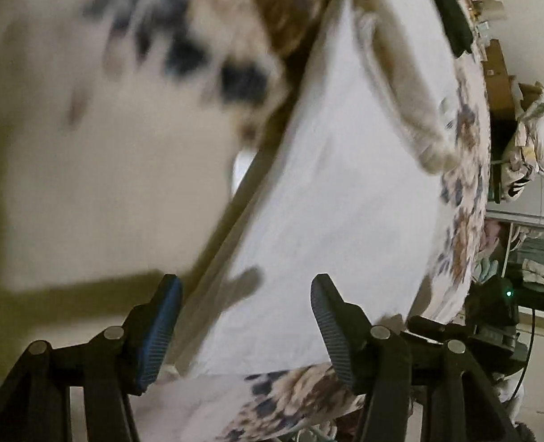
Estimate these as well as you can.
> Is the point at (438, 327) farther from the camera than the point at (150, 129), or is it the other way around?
the point at (438, 327)
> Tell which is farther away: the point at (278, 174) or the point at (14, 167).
the point at (278, 174)
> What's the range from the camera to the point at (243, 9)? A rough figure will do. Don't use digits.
twelve centimetres
